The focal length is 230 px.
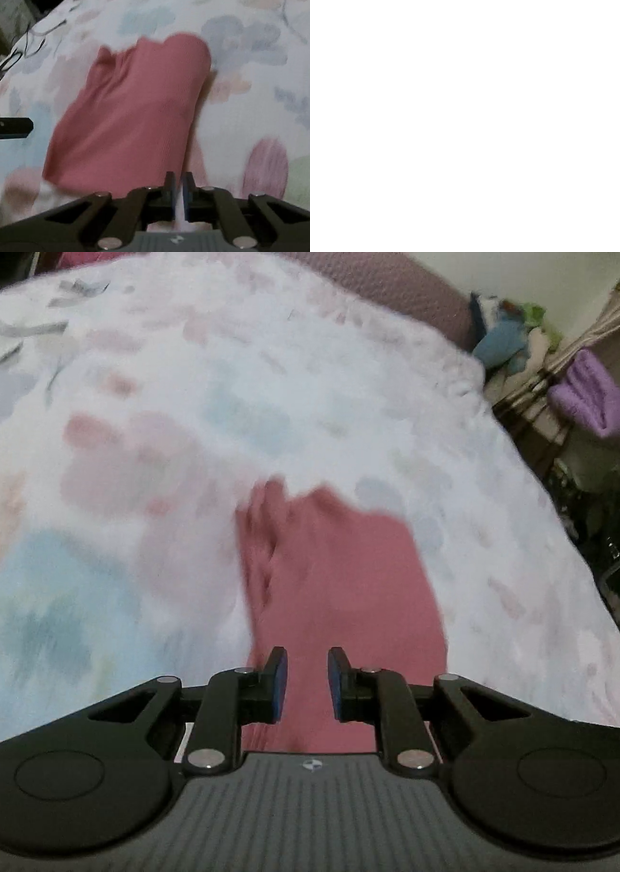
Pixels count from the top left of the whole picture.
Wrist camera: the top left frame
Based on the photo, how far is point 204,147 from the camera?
0.235 m

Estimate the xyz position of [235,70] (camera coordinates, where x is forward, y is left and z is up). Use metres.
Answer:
(0.306, -0.113, 0.079)

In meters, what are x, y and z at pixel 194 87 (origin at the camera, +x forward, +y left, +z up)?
(0.269, -0.046, 0.045)

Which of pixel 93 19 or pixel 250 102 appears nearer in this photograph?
pixel 250 102

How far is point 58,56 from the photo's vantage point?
0.560 meters

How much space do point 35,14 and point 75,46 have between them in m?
1.758

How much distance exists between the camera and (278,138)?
0.213 metres

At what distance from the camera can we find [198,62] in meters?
0.284

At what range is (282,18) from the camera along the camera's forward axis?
1.154 ft

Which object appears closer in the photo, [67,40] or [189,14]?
[189,14]

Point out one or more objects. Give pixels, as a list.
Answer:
- black cable (42, 44)
- pink garment (132, 113)

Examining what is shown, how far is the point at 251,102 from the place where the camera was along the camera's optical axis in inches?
10.04

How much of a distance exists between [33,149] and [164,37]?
1.065 feet

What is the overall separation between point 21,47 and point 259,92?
92.2 cm

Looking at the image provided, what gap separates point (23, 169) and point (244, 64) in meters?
0.375

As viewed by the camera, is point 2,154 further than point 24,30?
No

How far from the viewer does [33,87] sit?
49.9cm

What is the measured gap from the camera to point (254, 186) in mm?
190
